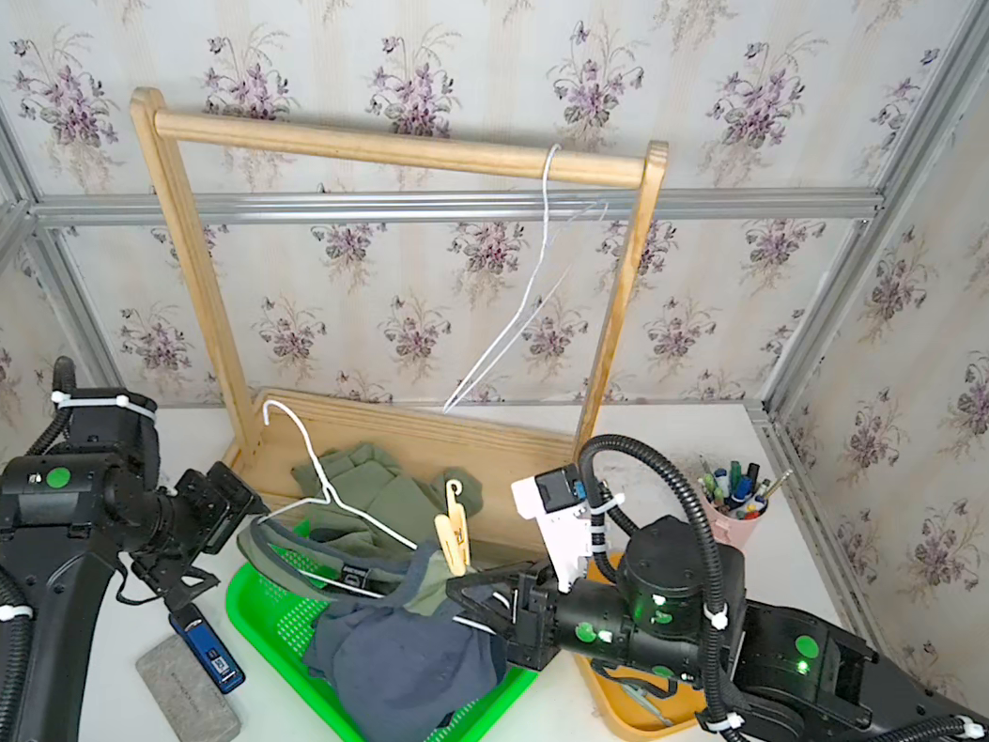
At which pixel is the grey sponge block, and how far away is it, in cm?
(204, 719), 84.2 cm
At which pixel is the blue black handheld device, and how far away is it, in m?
(228, 679), 0.883 m
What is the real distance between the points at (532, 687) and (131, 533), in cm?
49.0
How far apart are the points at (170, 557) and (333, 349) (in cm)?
64.6
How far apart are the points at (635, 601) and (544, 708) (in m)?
0.500
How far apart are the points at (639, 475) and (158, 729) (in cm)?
80.4
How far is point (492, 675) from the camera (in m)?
0.831
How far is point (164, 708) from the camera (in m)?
0.856
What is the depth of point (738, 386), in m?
1.268
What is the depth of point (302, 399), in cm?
120.1
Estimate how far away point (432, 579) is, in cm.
59.0
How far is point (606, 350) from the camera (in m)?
0.801
